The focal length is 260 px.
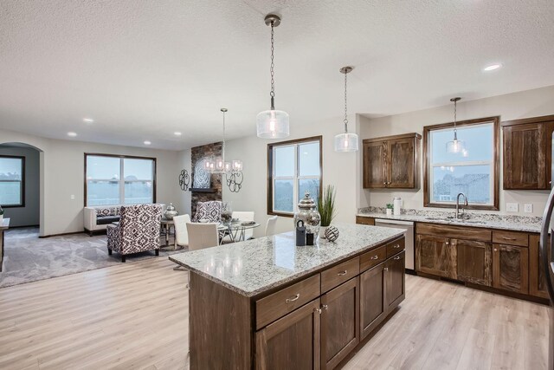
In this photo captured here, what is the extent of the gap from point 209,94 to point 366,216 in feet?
10.3

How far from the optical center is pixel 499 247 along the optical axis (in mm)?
3357

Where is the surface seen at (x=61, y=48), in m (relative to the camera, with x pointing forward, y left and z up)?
(2.42, 1.98, 1.25)

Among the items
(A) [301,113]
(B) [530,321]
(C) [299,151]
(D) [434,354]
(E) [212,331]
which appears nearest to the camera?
(E) [212,331]

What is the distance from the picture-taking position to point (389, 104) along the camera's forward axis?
416cm

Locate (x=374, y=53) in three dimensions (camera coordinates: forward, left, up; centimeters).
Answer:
(255, -94, 127)

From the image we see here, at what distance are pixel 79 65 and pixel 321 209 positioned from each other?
115 inches

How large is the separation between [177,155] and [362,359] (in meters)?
9.05

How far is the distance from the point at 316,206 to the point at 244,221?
2.67 meters

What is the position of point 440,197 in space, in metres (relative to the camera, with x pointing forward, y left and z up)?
(4.37, -2.69, -0.21)

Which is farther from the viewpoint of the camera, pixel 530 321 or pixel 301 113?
pixel 301 113

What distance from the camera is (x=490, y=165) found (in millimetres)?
3908

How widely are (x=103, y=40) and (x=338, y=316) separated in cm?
299

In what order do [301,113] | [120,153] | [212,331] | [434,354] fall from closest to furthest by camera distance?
[212,331] → [434,354] → [301,113] → [120,153]

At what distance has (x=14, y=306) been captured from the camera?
10.3ft

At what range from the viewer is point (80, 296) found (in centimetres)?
339

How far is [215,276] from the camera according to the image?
5.01ft

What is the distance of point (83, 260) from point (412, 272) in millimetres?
5809

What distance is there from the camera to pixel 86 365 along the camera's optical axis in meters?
2.12

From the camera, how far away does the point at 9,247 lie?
5.91m

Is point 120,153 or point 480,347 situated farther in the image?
point 120,153

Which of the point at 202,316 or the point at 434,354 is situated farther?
the point at 434,354

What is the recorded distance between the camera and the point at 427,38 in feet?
7.51
